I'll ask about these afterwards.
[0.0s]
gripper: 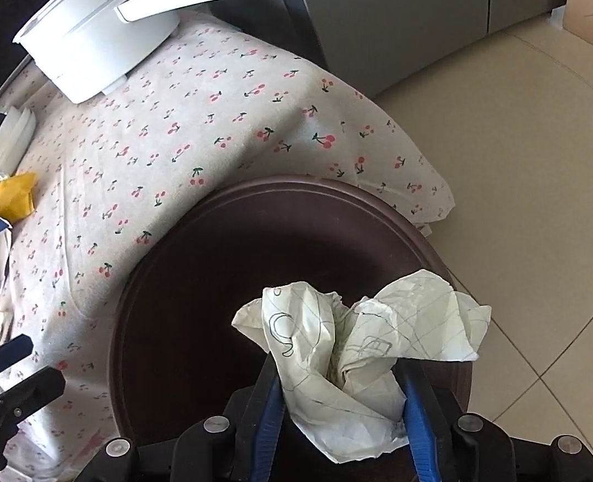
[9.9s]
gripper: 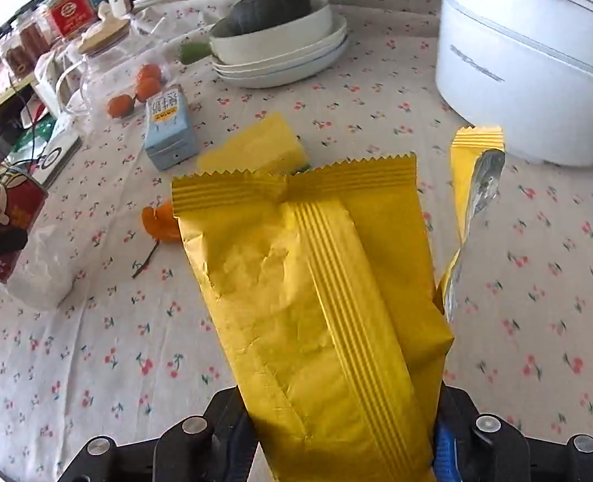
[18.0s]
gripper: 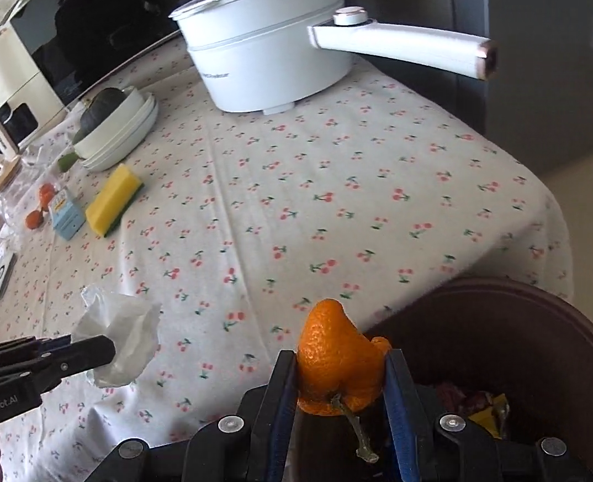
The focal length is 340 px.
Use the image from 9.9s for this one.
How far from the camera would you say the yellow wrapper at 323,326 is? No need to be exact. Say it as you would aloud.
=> eight centimetres
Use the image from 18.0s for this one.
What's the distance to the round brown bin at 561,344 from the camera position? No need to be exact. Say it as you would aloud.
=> twenty centimetres
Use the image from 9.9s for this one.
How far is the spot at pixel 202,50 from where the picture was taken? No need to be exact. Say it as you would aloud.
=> thirty-seven centimetres
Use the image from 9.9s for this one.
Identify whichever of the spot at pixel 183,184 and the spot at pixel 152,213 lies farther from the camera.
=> the spot at pixel 152,213
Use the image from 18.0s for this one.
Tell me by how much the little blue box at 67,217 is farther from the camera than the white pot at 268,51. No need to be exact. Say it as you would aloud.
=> six centimetres
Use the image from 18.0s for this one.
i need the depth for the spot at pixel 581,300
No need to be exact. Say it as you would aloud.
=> forty-one centimetres
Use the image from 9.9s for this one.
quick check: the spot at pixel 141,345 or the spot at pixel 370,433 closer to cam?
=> the spot at pixel 370,433
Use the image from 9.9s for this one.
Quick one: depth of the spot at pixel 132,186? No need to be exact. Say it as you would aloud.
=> thirty-three centimetres
